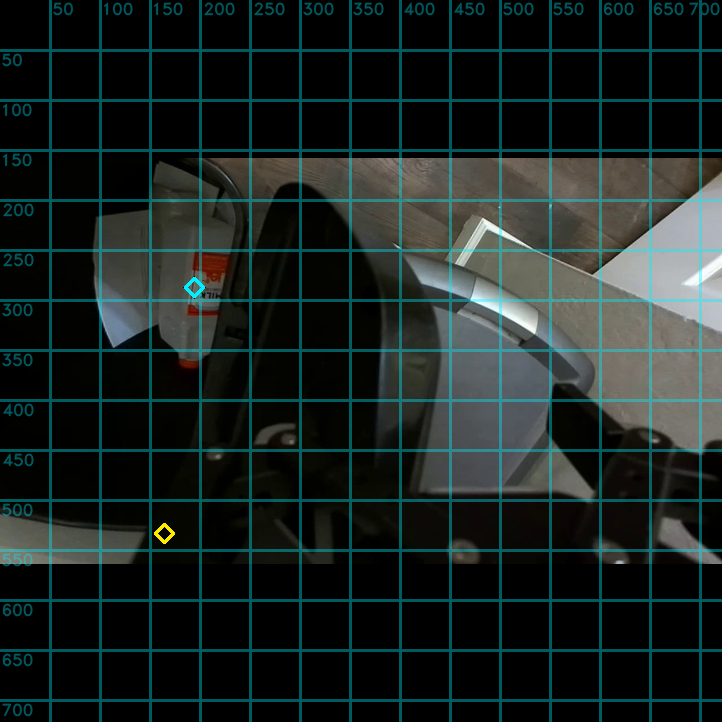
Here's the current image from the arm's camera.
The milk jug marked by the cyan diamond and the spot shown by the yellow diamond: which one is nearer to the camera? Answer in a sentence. Of the milk jug marked by the cyan diamond and the spot shown by the yellow diamond, the lower depth value goes to the spot shown by the yellow diamond.
